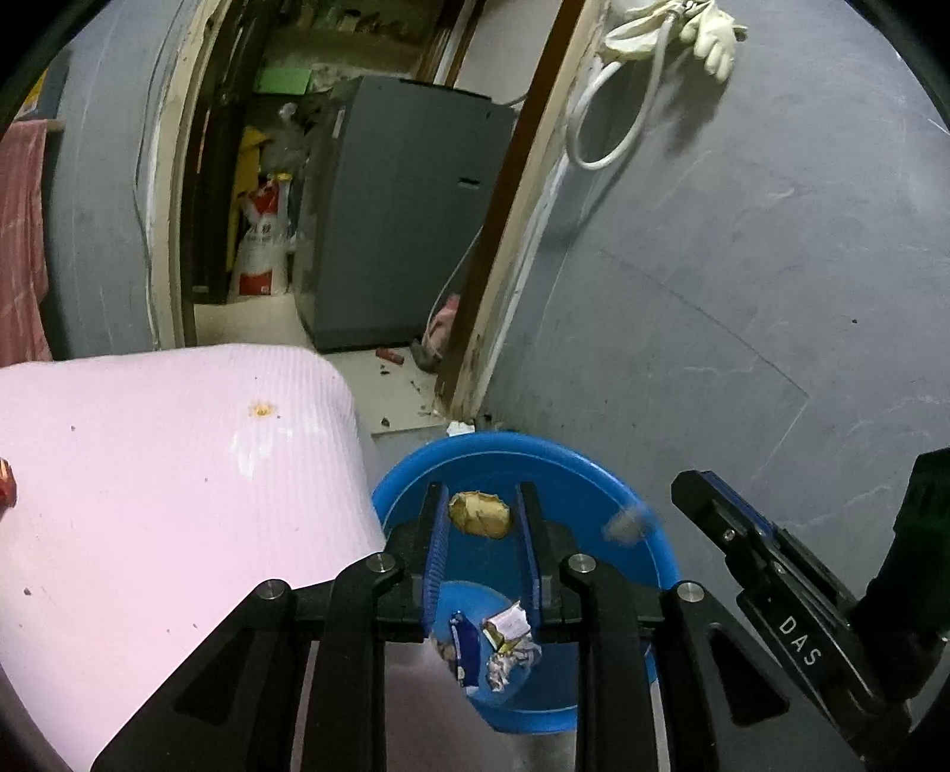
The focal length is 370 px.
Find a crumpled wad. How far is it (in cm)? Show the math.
Pixel: (480, 513)
Edges: (475, 535), (485, 492)
Size in pixels = √((485 − 475)² + (535 − 492)²) = 44 px
Physical size ≈ 1.5 cm
Depth = focal length × physical size ÷ size in pixels = 370 × 1.5 ÷ 44 = 12.6 cm
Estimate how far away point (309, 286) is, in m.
1.023
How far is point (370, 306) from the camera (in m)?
1.057
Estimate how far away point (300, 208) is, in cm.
114.9
